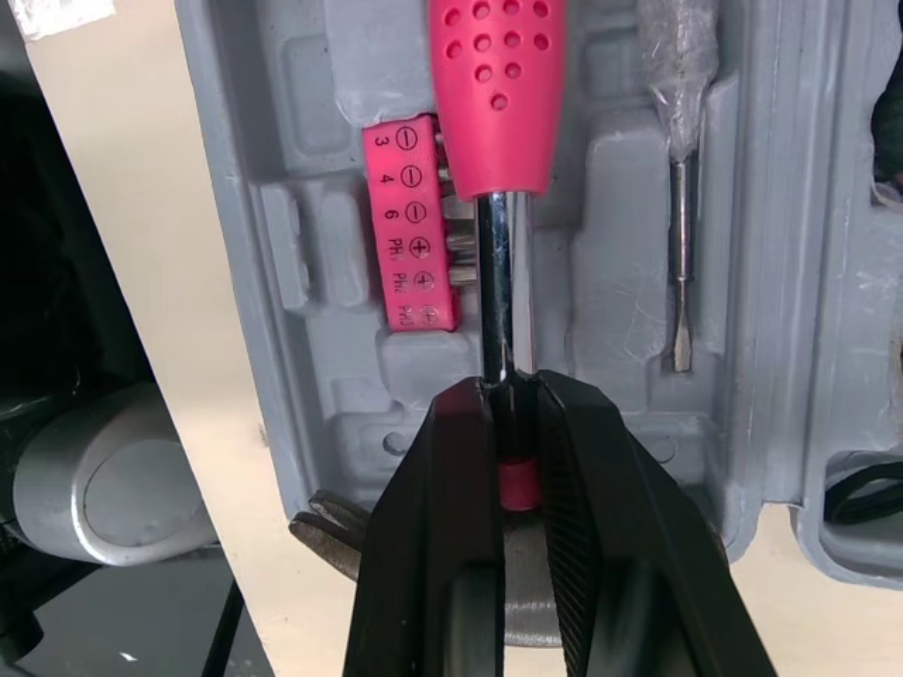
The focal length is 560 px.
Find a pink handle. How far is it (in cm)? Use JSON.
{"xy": [500, 50], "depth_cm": 8.4}
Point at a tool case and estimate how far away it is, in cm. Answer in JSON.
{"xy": [785, 405], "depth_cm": 12.1}
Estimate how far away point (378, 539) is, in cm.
6.5
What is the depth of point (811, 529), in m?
0.128
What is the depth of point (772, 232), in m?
0.110
